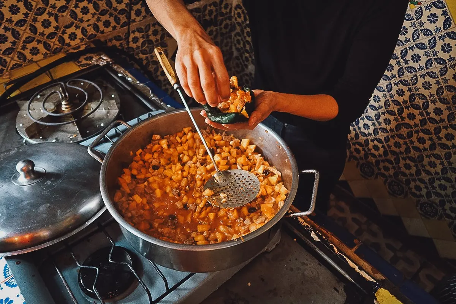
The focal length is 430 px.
More than 2.2 metres between the camera and the pot of stew @ <181, 199>? (Y/N)
Answer:
N
Depth estimate for the slotted spoon @ <224, 180>, please. (Unit: metres)
Answer:
0.988
What depth would a depth sensor at the camera report for point <280, 47>, in metres?
Answer:
1.163
Where along the depth axis is point <309, 48>, counting from the camera, in metres?
Answer:
1.120
Tell me how far into the scene point <15, 102> sits, measured from the camera. (Unit: metres)
Answer:
1.220
What's the length of the vector from the slotted spoon @ <224, 180> to point <280, 47>, in metres?
Answer:
0.414
